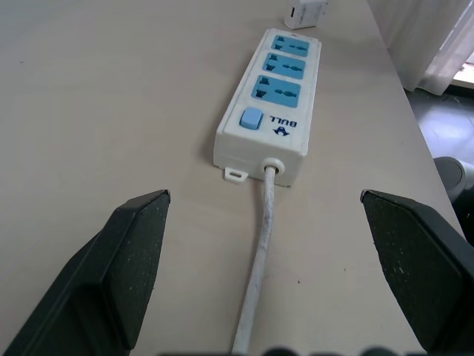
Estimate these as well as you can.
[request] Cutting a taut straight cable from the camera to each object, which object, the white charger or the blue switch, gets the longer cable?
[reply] The white charger.
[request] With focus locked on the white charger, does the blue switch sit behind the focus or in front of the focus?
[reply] In front of the focus.
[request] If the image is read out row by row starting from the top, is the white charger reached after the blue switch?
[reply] No.
